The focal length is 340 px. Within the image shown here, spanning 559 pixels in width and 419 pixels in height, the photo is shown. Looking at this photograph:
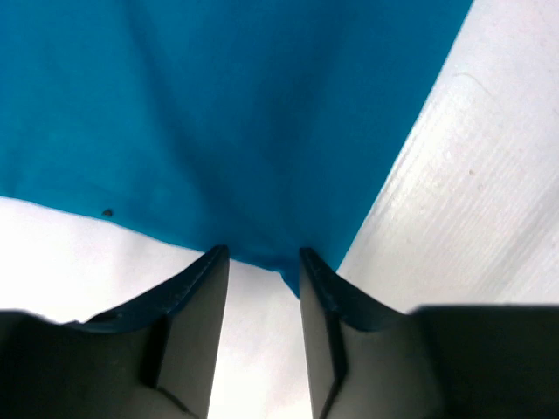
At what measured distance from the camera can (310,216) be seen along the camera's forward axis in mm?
154

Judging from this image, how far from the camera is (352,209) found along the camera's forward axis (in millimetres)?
156

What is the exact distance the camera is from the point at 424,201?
154 mm

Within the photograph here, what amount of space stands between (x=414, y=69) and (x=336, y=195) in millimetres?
58

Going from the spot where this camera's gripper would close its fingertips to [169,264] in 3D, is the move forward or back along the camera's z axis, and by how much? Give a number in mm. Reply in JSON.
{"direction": "forward", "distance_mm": 21}

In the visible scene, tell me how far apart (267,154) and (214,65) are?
0.04 meters

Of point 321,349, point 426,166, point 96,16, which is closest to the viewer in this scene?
point 321,349

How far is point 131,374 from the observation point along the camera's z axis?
0.06 metres

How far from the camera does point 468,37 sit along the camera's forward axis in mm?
127

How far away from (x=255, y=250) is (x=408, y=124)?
0.09 metres

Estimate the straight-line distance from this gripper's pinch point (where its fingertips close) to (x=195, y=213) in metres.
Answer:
0.04

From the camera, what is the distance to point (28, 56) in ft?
0.41

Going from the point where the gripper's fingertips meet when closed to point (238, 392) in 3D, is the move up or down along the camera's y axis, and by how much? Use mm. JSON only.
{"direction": "down", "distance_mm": 91}

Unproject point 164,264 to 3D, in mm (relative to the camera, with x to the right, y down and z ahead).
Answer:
(-55, 25, 170)

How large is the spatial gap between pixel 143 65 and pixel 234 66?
0.111 ft

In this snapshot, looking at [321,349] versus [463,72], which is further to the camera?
[463,72]

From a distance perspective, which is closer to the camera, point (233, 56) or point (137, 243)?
point (233, 56)

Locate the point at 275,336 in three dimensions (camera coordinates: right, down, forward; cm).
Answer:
(0.0, 6.7, 18.8)

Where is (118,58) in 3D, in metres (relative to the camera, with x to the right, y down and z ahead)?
(-0.059, -0.058, 0.126)

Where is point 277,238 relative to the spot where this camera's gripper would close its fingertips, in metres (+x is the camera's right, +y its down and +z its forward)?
(0.006, -0.006, 0.007)

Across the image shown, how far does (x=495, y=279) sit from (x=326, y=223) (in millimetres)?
94

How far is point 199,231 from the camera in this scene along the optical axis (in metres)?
0.15

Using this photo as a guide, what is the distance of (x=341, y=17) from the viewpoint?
11.9 cm

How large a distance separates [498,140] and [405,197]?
4.4 centimetres

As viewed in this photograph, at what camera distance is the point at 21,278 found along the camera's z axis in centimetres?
17.4

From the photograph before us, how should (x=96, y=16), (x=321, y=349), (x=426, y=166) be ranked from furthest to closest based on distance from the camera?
(x=426, y=166) > (x=96, y=16) > (x=321, y=349)

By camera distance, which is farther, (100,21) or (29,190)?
(29,190)
